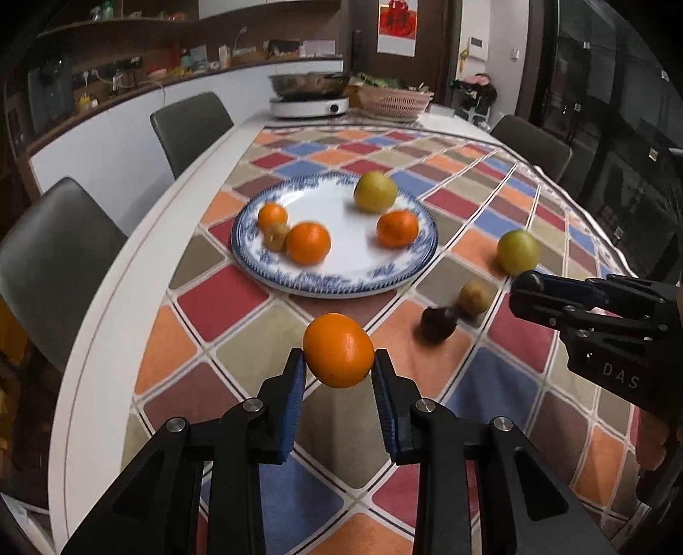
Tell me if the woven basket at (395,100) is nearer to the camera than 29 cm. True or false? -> false
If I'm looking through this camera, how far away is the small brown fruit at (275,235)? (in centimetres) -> 23.6 cm
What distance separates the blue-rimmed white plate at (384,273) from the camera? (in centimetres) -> 22.2 cm
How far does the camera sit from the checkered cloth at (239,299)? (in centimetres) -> 21.5 cm
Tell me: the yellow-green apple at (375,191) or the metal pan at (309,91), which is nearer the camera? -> the yellow-green apple
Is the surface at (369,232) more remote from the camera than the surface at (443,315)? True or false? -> true
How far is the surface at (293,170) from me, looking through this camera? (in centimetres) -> 38.6 cm
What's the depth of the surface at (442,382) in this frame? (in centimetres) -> 16.9 cm
